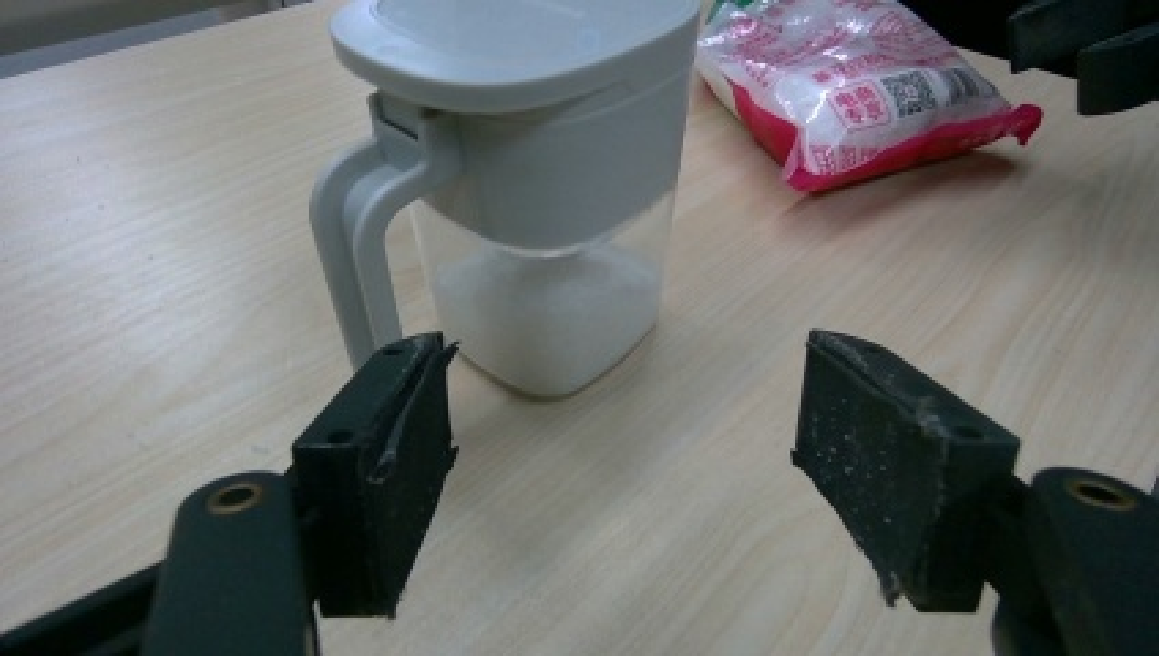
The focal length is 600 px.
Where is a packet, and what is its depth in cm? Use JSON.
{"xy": [862, 102], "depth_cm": 27.0}
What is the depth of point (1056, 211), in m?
0.28
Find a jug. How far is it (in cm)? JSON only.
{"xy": [528, 102], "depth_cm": 12.3}
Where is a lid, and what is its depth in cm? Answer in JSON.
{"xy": [466, 56], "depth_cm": 12.9}
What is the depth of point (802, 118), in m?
0.27
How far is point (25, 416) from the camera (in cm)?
19.8
